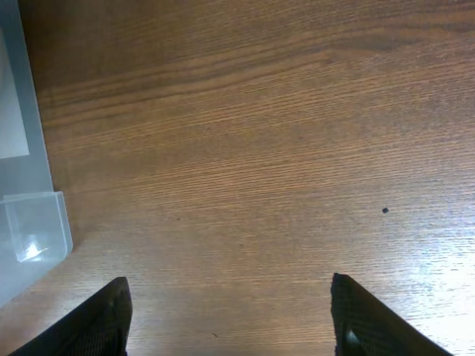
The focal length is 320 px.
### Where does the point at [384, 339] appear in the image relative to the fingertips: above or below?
below

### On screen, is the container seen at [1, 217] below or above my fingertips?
above

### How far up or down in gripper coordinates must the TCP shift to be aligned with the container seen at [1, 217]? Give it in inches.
down 3.7 inches

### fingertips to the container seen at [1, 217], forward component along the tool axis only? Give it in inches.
about 7.6 inches

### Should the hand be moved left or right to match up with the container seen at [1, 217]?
left

